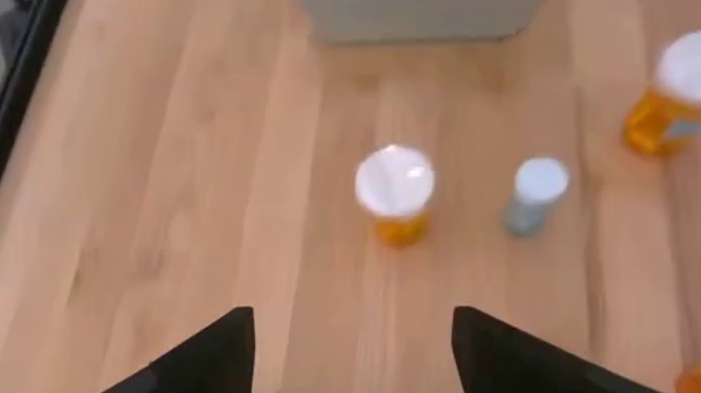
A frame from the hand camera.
Seen from the camera, does reaching the small white-capped bottle at (543, 180) from its left put the hand between the round white cap at (393, 175) and the small white-capped bottle at (543, 180)?
a) no
b) yes
b
Of left or right, which half of the picture lacks the small white-capped bottle at (543, 180)?
a) right
b) left
b
